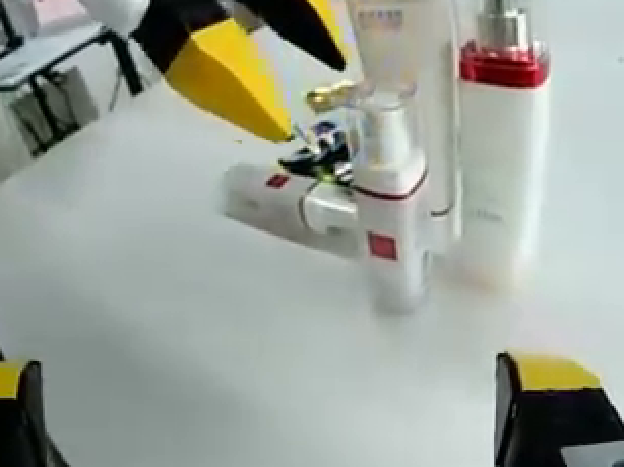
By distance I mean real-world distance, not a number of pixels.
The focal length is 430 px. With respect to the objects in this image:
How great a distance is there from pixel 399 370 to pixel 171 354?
130 mm

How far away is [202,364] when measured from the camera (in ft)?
0.761

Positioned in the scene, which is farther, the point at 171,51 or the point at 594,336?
the point at 594,336

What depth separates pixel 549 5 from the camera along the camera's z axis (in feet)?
2.026

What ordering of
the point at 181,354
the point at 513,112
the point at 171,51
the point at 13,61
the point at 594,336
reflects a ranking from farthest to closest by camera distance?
1. the point at 13,61
2. the point at 181,354
3. the point at 594,336
4. the point at 513,112
5. the point at 171,51

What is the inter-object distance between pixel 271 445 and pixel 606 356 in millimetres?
171

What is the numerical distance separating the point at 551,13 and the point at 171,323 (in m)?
0.726

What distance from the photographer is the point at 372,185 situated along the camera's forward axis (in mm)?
181

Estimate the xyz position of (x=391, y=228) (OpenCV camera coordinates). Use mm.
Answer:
(36, -2, 192)

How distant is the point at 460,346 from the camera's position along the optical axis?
208 millimetres

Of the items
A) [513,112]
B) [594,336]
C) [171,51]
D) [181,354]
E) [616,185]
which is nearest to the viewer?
[171,51]

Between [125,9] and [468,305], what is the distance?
0.215 metres

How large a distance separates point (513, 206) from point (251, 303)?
0.527ft

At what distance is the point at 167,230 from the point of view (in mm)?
339

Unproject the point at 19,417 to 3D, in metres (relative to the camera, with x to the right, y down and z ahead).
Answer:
(-0.062, 0.043, 0.072)

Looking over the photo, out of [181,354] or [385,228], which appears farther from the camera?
[181,354]

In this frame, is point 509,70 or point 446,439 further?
point 446,439

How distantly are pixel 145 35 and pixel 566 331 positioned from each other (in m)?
0.235

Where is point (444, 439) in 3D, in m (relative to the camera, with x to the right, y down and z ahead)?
(0.060, 0.094, 0.172)

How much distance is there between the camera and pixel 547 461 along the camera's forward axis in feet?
0.201

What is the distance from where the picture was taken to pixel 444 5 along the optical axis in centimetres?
16.4

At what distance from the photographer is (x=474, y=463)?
6.26 inches

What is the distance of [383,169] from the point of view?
175 mm
